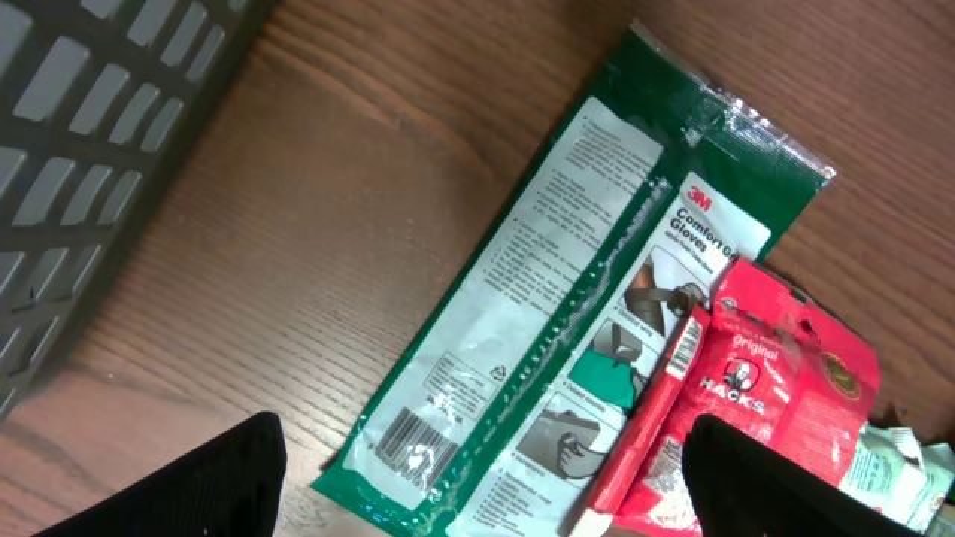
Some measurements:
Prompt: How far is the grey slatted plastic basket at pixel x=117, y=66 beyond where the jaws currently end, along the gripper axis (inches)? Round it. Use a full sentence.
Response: The forward distance from the fingertips along the gripper's pointing direction to the grey slatted plastic basket at pixel x=117, y=66 is 4 in.

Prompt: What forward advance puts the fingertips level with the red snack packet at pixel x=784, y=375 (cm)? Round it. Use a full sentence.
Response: For the fingertips to be even with the red snack packet at pixel x=784, y=375, the arm must advance 13 cm.

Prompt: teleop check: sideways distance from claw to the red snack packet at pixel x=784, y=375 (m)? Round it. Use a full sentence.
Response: I need to move sideways to line up with the red snack packet at pixel x=784, y=375, and the move is 0.16 m right.

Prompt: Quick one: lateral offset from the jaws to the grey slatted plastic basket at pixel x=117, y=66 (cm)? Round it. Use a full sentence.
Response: Taken left-right from the claw, the grey slatted plastic basket at pixel x=117, y=66 is located 12 cm left.

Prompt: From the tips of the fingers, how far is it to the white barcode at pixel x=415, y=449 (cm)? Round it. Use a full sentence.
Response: Measured at the fingertips, my distance to the white barcode at pixel x=415, y=449 is 18 cm.

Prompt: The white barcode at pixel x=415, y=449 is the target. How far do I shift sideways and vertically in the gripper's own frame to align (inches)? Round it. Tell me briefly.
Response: Go 1 in left and 5 in down.

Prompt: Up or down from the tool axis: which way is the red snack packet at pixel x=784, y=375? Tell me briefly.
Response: You'd move down.

